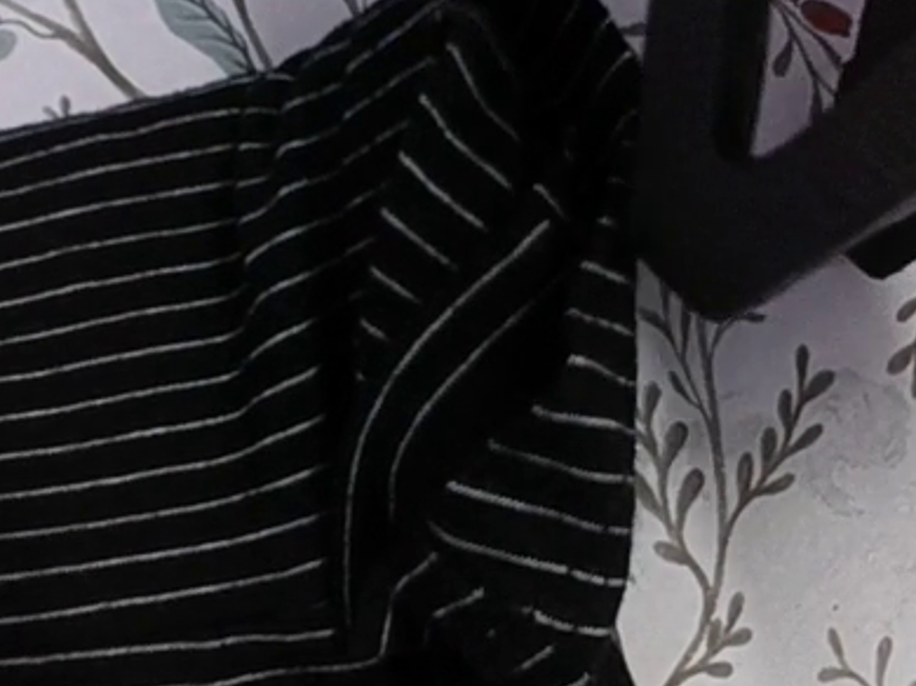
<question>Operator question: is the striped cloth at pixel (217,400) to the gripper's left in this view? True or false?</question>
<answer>true</answer>
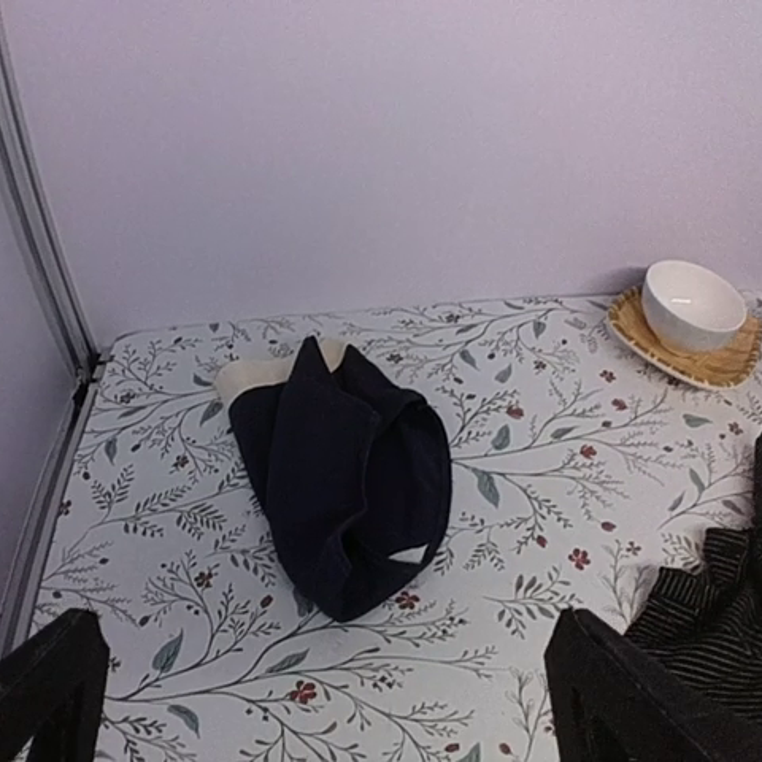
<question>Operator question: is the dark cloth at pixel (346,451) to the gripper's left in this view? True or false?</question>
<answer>false</answer>
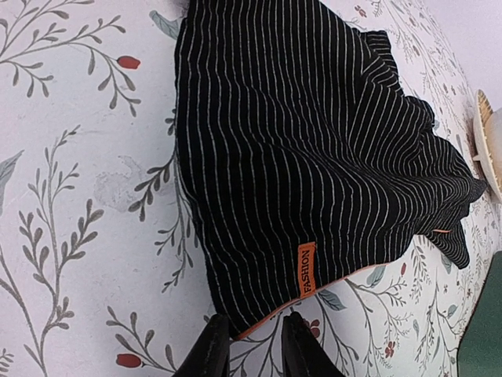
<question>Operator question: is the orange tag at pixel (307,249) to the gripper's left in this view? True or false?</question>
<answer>false</answer>
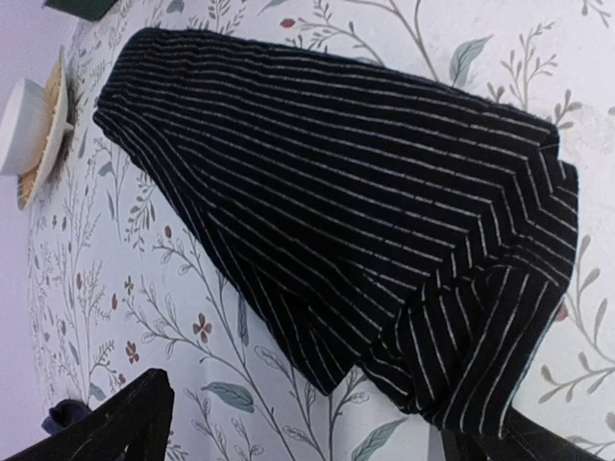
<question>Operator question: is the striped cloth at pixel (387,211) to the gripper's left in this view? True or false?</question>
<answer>false</answer>
